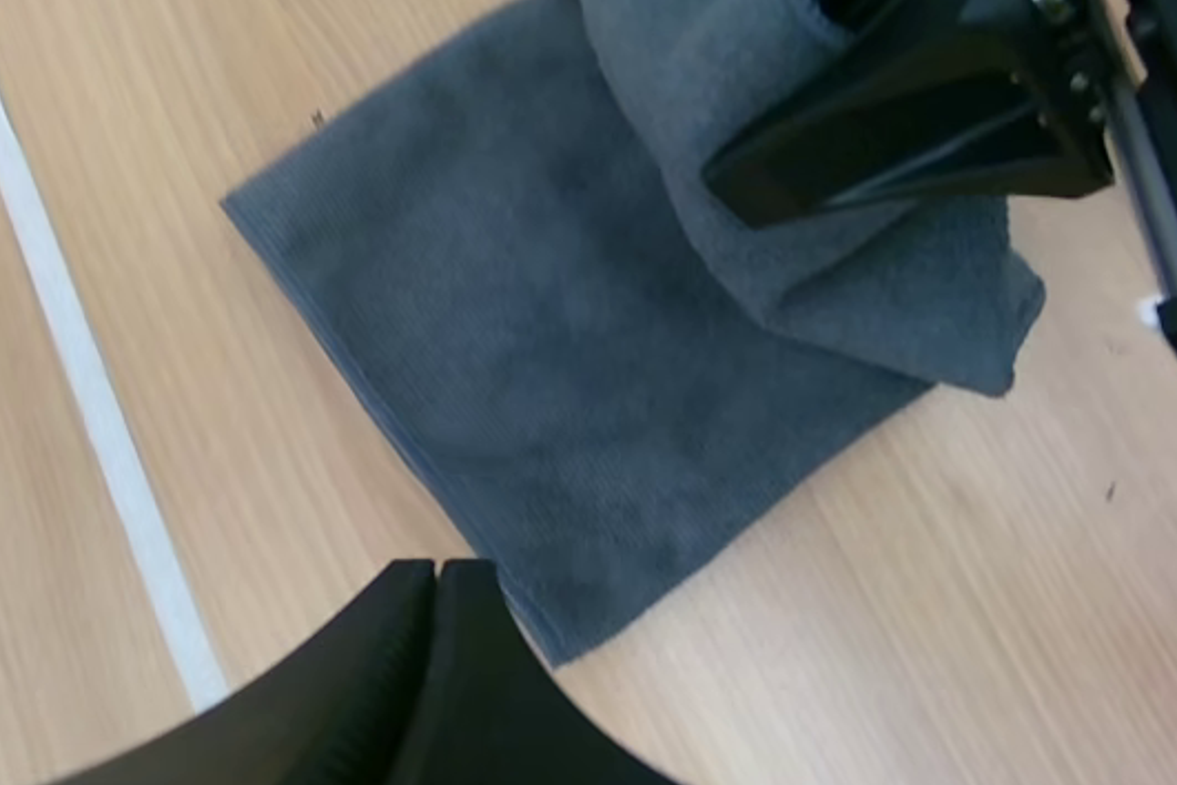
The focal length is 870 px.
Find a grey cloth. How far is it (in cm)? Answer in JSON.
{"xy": [610, 369], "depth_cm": 27.6}
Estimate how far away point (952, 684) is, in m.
0.263
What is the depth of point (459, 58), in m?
0.299
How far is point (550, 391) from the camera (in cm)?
27.5
